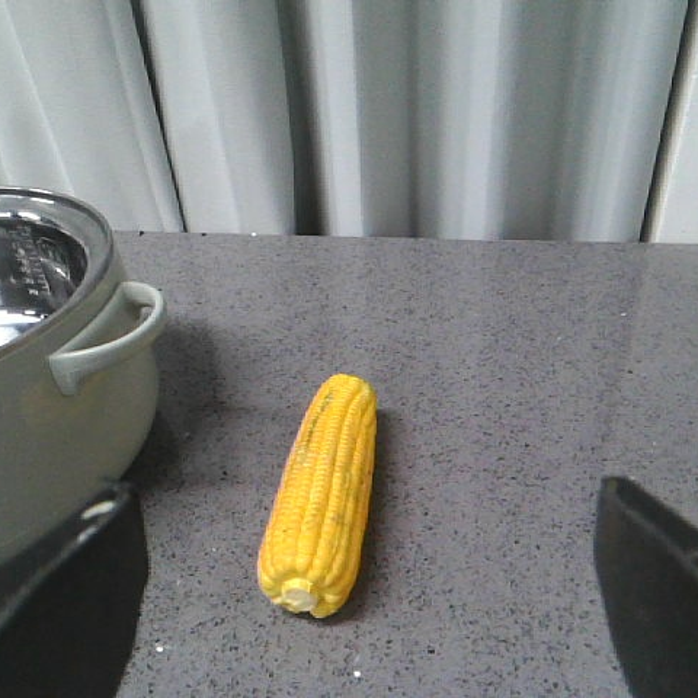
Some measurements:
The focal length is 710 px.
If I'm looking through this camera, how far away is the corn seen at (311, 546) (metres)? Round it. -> 0.34 metres
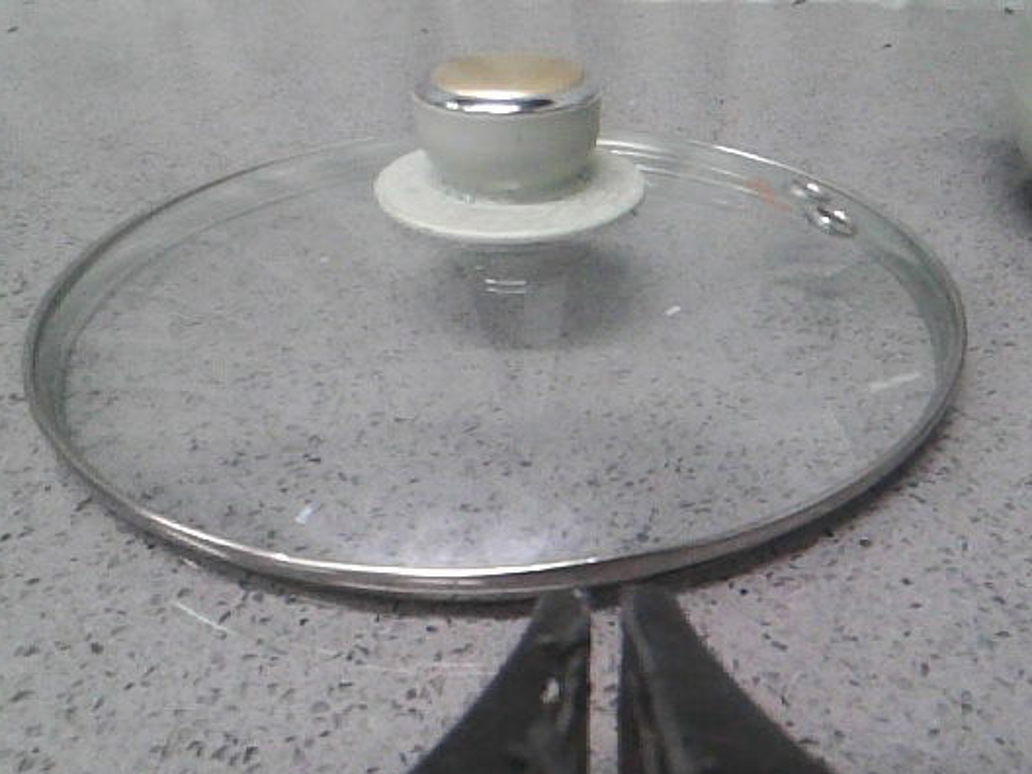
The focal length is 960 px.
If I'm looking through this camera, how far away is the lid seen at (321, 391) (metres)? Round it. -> 0.24 metres
